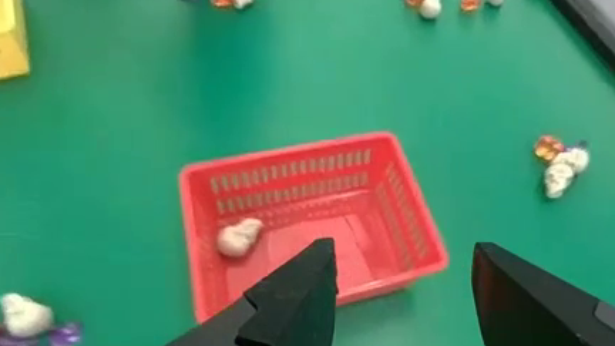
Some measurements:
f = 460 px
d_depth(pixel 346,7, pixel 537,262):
0.173 metres
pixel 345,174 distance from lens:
0.360 metres
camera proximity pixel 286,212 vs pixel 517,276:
Pixel 517,276
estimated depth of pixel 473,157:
0.408 metres
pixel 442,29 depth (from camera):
0.507 metres
